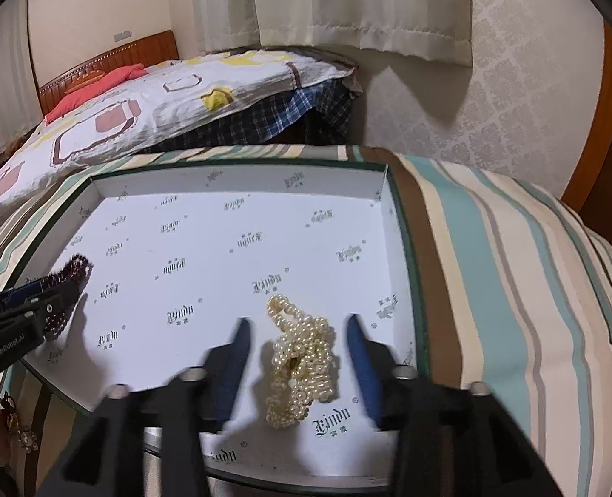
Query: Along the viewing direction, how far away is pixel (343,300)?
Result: Roughly 6.0 inches.
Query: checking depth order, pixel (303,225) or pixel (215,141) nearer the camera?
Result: Pixel (303,225) sits closer.
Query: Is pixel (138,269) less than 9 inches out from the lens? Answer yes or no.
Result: Yes
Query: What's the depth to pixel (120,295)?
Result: Approximately 6.0 inches.
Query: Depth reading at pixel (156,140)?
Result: 19.4 inches, roughly.
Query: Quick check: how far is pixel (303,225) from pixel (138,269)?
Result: They're about 5.3 inches apart.
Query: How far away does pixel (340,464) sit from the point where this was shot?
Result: That's 3.5 inches.
